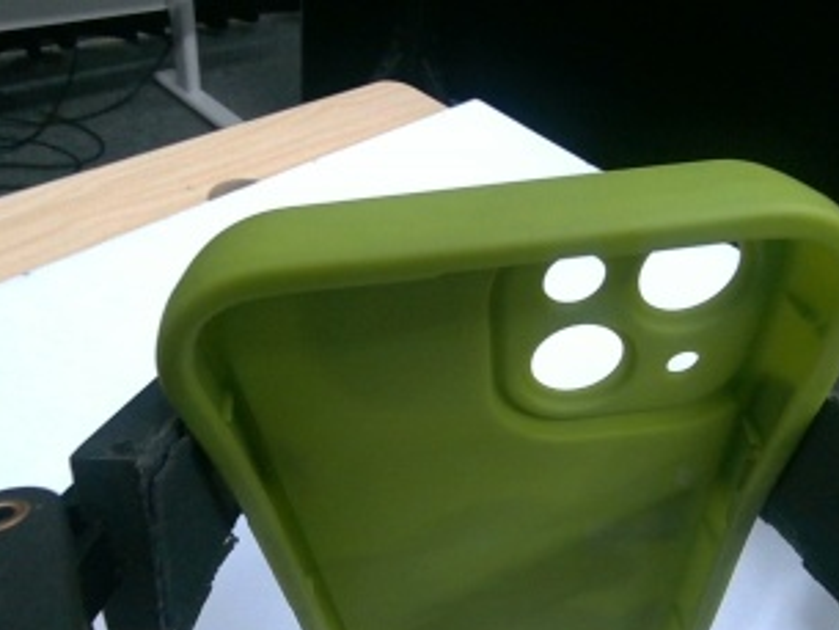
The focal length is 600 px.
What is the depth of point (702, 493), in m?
0.093
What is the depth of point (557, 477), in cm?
8.9
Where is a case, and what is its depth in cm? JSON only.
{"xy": [521, 455], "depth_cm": 8.6}
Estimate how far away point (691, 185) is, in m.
0.064
